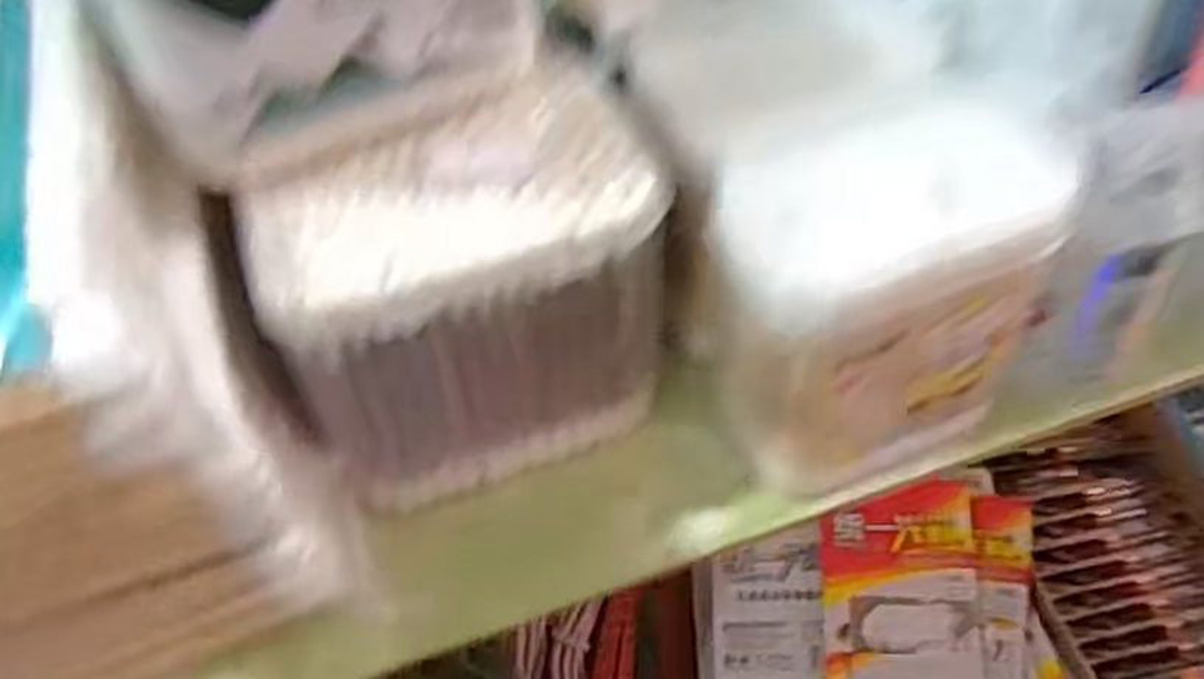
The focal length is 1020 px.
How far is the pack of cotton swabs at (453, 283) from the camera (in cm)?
22.2
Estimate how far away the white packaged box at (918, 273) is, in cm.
21.8
